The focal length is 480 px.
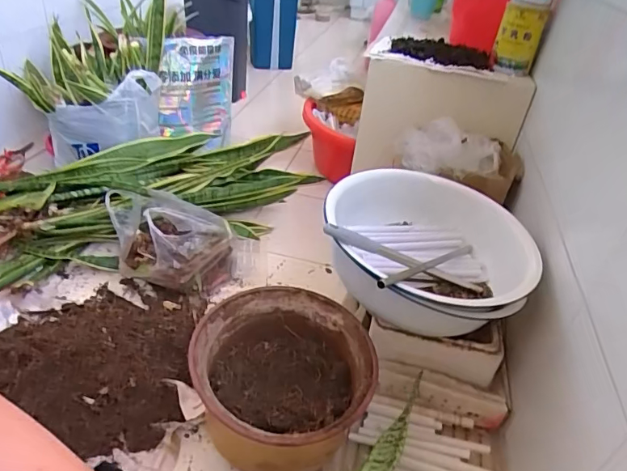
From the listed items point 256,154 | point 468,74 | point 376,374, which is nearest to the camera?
point 376,374

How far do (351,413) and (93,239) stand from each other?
74.6cm

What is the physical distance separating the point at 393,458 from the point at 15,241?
2.872 ft

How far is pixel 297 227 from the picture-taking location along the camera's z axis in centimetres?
122.9

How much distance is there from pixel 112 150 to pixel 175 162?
6.01 inches

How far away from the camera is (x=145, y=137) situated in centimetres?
123.6

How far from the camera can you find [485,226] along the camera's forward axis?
911 mm

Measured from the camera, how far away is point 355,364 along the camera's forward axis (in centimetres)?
69.8

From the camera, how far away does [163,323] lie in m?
0.903

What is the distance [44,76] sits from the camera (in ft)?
4.188

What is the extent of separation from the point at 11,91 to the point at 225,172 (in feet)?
1.885

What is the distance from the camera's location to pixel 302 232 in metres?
1.211

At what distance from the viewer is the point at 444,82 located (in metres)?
1.175

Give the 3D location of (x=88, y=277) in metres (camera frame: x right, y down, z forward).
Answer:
(-0.478, 0.089, 1.018)

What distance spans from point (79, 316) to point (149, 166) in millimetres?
438

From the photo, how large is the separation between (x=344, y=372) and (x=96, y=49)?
1.109m

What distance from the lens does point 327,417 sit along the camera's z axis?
0.663 metres

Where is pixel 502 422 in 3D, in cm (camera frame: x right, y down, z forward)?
(31.3, 30.7, 78.8)

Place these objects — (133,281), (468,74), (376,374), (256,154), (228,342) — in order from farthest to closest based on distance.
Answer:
(256,154) → (468,74) → (133,281) → (228,342) → (376,374)

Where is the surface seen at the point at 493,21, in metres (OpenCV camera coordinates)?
(0.566, -0.671, 1.501)

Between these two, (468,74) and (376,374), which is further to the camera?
(468,74)

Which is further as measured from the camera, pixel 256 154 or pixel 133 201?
pixel 256 154

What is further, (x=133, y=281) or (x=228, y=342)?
(x=133, y=281)
